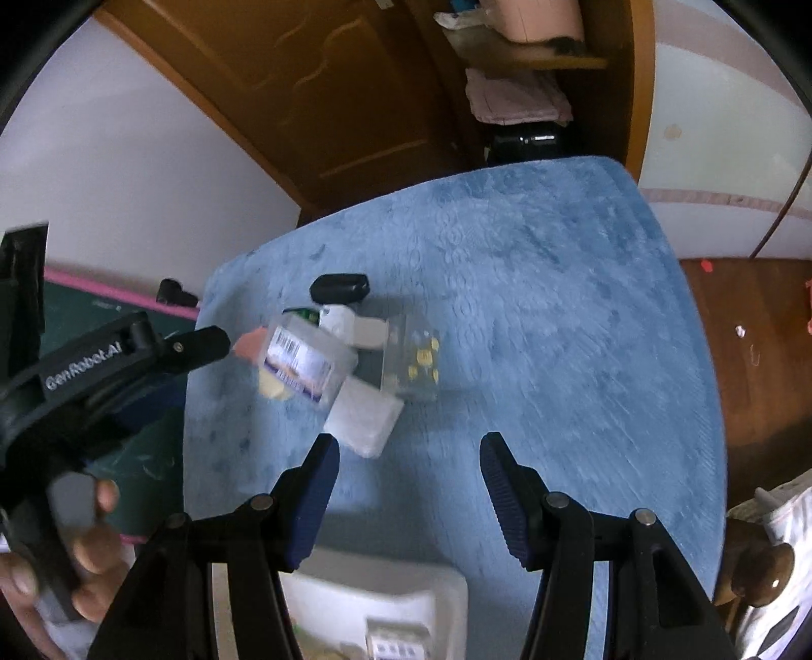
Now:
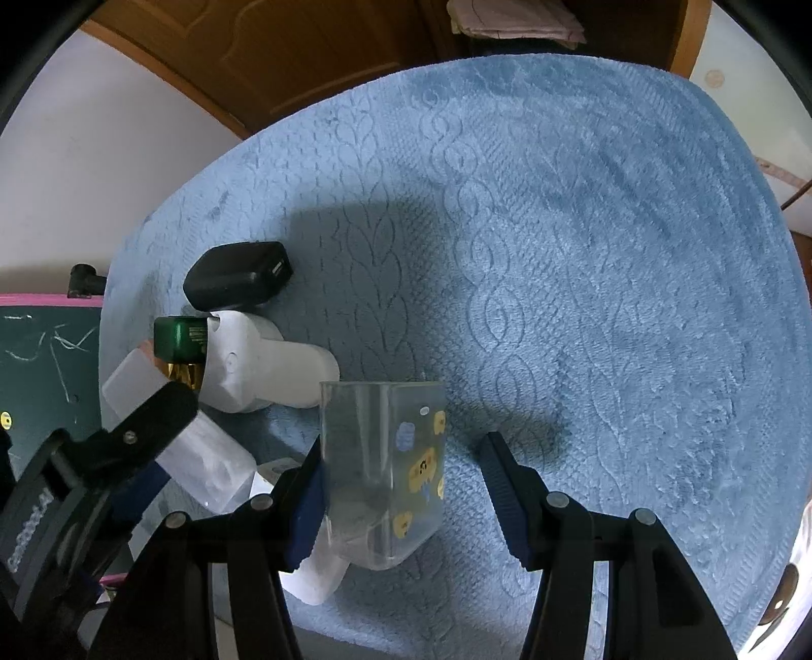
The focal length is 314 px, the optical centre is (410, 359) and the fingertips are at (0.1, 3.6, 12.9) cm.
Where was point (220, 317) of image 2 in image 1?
[329, 308]
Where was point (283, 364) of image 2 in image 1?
[367, 327]
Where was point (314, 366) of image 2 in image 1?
[382, 328]
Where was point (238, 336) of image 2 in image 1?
[341, 317]
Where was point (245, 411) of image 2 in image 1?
[349, 350]
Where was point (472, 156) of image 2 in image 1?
[459, 235]
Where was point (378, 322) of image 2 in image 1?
[412, 312]
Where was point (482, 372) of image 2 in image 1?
[459, 330]
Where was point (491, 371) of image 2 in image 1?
[463, 330]
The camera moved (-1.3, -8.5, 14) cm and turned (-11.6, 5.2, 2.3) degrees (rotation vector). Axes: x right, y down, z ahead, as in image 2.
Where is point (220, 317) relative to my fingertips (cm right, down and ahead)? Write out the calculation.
In image 1: (329, 308)
Lens distortion: noticeable, but triangulation still works here
Corrected for the turn = (329, 308) rotated by (11.6, -5.2, -2.3) degrees = (289, 241)
Shift in y = 241 - 317 = -76 px
Pixels from centre = 241 - 359 = -118 px
Depth = (focal length * move down - pixels from centre * move ahead) / shift = (314 * (-8.5) - (-118) * 14) / (-76) = (-2669 - (-1652)) / (-76) = -1017 / (-76) = 13.4 cm
Right of the camera ≈ -9.5 cm
Down from the camera ≈ -2.1 cm
From the fingertips = (right, down, depth) - fingertips = (-9.5, -2.1, 13.4) - (0.1, 3.6, 12.9) = (-9.6, -5.7, 0.5) cm
If I closed now, would that point be between the fingertips? no
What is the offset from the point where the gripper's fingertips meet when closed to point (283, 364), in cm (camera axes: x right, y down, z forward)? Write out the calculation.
In image 1: (367, 327)
Lens distortion: small
Corrected for the turn = (367, 327) rotated by (11.6, -5.2, -2.3) degrees = (332, 262)
Shift in y = 262 - 364 = -102 px
Pixels from centre = 262 - 359 = -97 px
Depth = (focal length * move down - pixels from centre * move ahead) / shift = (314 * (-8.5) - (-97) * 14) / (-102) = (-2669 - (-1358)) / (-102) = -1311 / (-102) = 12.9 cm
Right of the camera ≈ -5.5 cm
Down from the camera ≈ 0.2 cm
From the fingertips = (right, down, depth) - fingertips = (-5.5, 0.2, 12.9) - (0.1, 3.6, 12.9) = (-5.6, -3.4, 0.0) cm
If I closed now, would that point be between the fingertips? no
